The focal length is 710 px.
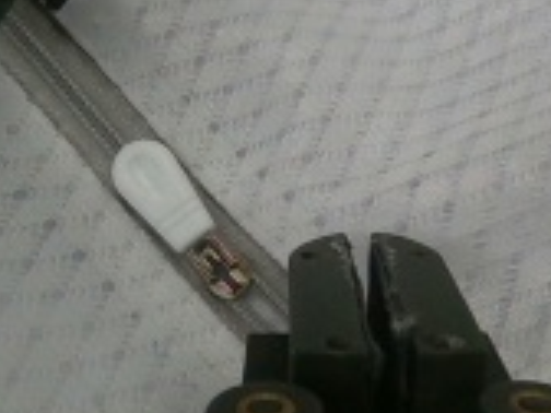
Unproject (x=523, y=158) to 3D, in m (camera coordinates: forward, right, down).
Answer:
(0.121, 0.043, -0.008)

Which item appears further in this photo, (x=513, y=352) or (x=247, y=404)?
(x=513, y=352)

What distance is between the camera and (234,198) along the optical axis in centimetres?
12.4

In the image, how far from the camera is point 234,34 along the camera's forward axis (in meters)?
0.147

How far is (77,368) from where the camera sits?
106mm

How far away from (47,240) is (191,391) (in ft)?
0.122

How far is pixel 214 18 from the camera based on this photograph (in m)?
0.149

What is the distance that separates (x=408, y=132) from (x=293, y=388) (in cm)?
7.1

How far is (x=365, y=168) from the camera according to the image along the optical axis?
12.7 centimetres

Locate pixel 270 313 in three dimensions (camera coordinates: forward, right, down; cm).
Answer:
(10.4, -0.1, 1.6)

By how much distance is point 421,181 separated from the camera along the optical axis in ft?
0.396

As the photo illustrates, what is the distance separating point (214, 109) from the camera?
140 mm

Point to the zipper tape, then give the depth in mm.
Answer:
(254, 293), 106 mm

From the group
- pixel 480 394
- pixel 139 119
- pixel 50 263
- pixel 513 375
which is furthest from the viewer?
pixel 139 119

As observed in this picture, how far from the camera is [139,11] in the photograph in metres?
0.152

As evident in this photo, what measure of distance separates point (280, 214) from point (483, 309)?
0.037m

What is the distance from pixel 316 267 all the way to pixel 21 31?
0.091 meters

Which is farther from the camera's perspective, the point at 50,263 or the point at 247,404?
the point at 50,263
